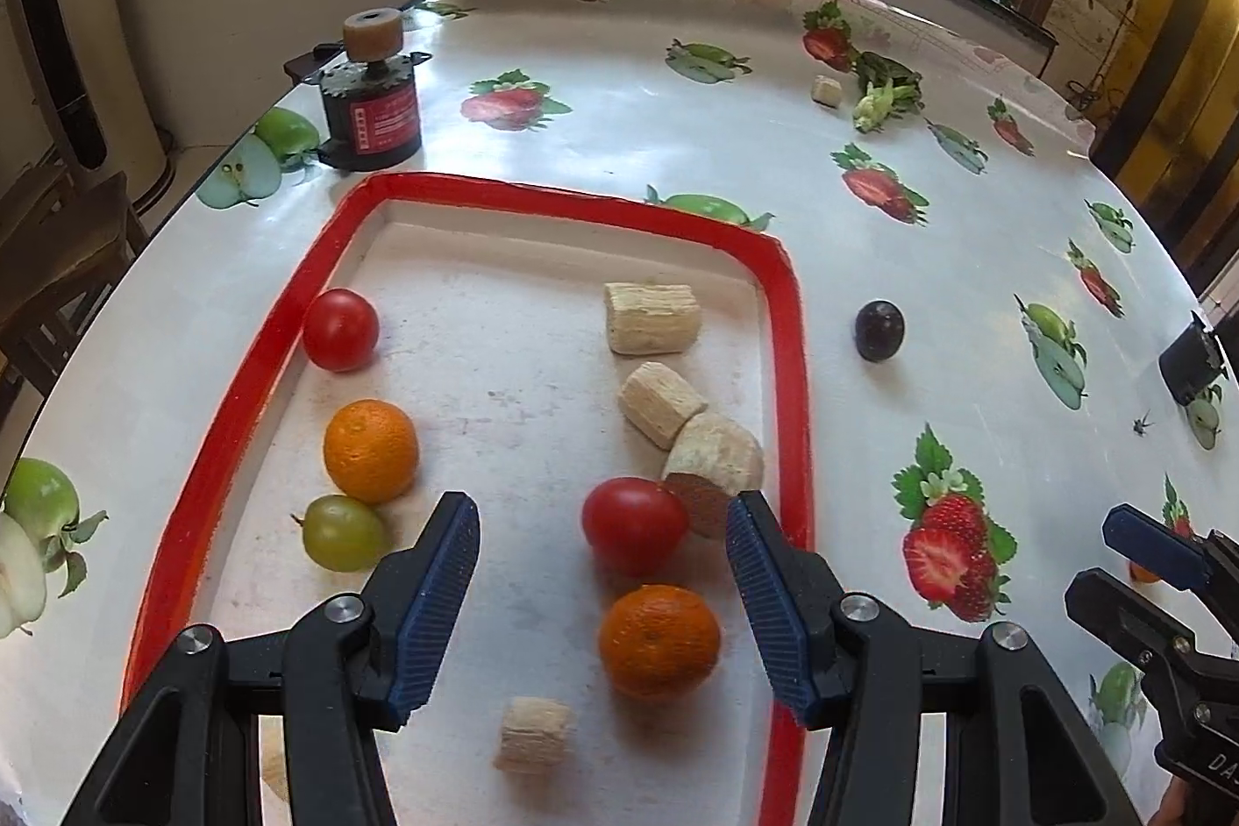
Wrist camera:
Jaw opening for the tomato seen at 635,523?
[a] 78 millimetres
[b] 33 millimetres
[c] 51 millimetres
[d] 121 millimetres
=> b
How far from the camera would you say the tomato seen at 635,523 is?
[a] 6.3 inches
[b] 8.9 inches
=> a
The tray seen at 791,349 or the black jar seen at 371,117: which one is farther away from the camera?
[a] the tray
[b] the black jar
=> b
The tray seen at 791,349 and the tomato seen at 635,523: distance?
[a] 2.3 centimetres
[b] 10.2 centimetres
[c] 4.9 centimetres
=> b
